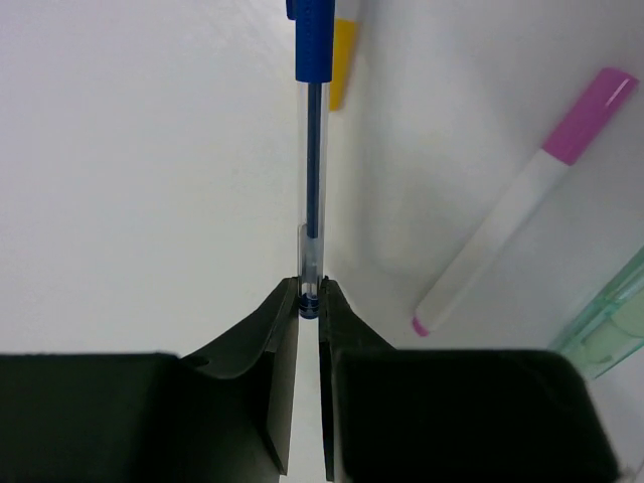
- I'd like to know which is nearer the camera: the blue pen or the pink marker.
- the blue pen
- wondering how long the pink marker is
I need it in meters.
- 0.126 m
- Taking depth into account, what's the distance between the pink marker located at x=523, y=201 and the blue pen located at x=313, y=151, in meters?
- 0.087 m
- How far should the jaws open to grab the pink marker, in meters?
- 0.013 m
